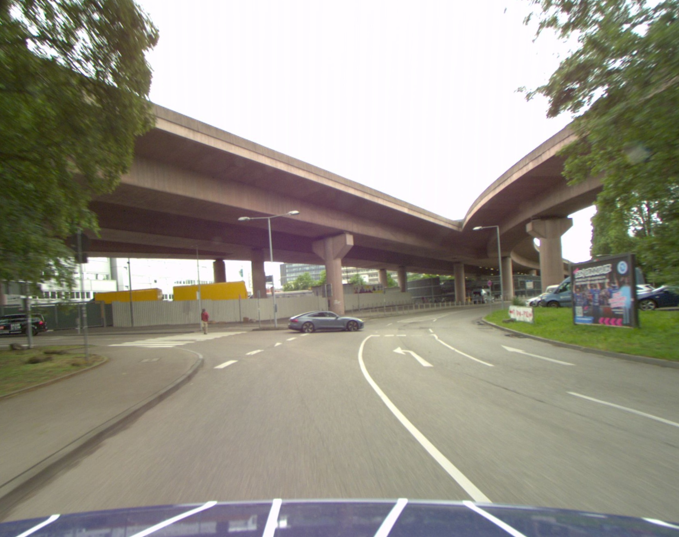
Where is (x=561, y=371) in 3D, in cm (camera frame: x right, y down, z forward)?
(487, 237, 909)

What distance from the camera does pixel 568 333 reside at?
16845mm

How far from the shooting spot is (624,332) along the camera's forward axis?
14332 millimetres

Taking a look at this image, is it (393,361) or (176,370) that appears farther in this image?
(393,361)

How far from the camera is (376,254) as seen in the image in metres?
78.3

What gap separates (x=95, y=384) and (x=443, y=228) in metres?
61.3

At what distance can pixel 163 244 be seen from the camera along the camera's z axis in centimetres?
4466

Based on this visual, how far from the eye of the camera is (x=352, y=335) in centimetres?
1958

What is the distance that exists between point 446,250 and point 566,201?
107 ft

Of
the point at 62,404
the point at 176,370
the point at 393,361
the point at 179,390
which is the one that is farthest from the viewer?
the point at 393,361

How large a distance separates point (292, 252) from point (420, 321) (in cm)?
3479

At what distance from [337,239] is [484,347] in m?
33.5

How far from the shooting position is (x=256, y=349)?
15.3 meters

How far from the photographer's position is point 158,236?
40726 millimetres

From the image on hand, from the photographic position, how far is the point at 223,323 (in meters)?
34.5

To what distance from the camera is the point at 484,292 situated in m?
69.3

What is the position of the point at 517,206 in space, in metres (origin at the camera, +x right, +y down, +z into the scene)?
(20.32, -6.91, 49.40)

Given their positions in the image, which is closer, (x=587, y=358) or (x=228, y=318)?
(x=587, y=358)

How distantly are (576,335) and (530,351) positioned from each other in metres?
3.34

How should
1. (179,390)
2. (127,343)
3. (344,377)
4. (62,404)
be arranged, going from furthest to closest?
1. (127,343)
2. (344,377)
3. (179,390)
4. (62,404)

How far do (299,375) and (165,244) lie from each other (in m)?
42.4

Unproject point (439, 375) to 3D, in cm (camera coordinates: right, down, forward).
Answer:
(218, 245, 868)

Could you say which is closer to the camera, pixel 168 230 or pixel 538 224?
pixel 168 230
